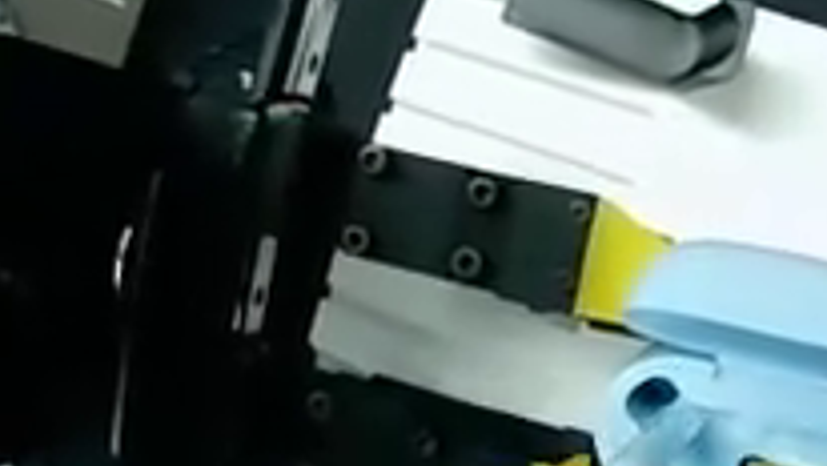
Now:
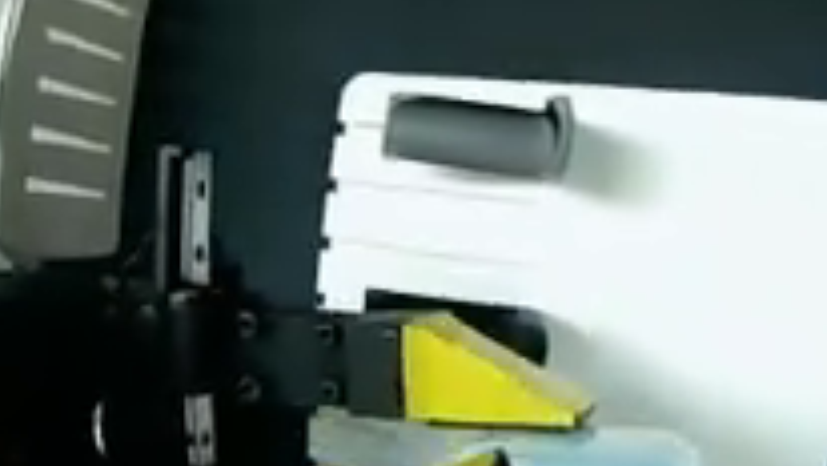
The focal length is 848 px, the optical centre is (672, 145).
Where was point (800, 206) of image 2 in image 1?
out of view
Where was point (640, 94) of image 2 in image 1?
[791, 24]
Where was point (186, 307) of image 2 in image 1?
[292, 123]
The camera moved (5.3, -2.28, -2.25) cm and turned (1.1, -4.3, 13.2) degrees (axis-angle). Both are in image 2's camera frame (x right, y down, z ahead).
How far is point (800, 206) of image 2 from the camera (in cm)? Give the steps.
Match in image 1: out of view, so can't triangulate
Depth by eye ~ 23.8 cm
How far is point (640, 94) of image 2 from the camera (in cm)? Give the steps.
Match in image 1: (791, 24)
Lens distortion: small
Corrected for the turn = (791, 24) rotated by (-1.1, 4.3, -13.2) degrees = (826, 8)
Parallax in x = 826 - 640 = 186 px
Pixels from centre = 826 - 672 = 154 px
Depth = (focal length * move right - pixels from centre * move ahead) / parallax = (848 * 5.3 - 154 * (-2.25)) / 186 = (4494.4 - (-346.5)) / 186 = 4840.9 / 186 = 26.0 cm
